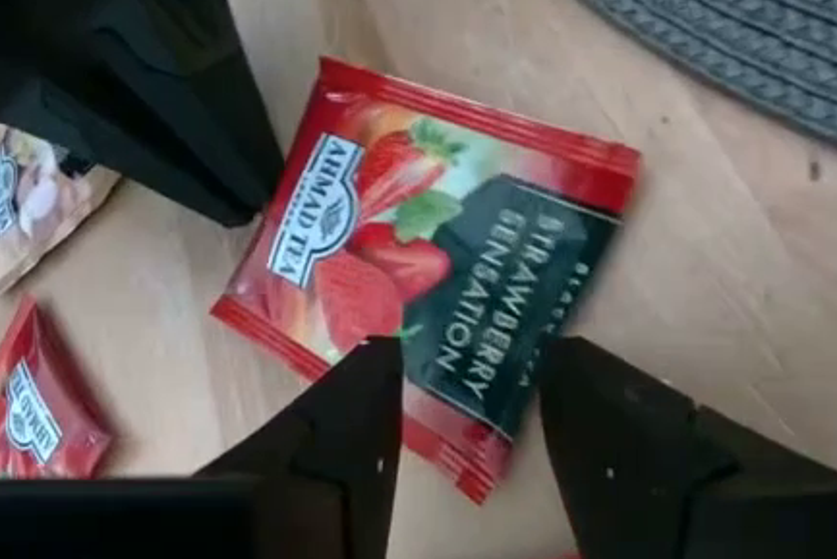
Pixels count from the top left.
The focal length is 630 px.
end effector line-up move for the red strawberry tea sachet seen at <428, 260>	left: 7 millimetres / up: 10 millimetres
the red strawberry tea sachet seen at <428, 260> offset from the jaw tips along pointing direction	18 millimetres
